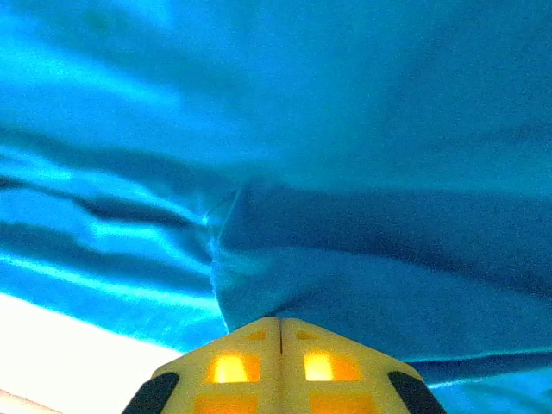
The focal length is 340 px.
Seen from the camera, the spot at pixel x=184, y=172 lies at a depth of 15.9 cm.
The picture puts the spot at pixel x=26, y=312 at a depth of 23.3 cm.
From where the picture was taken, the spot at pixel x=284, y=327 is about 8.3 cm away.
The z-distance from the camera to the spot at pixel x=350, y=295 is 14.6 cm.
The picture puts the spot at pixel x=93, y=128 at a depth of 16.0 cm.
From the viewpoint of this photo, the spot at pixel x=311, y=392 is 5.9 cm away.
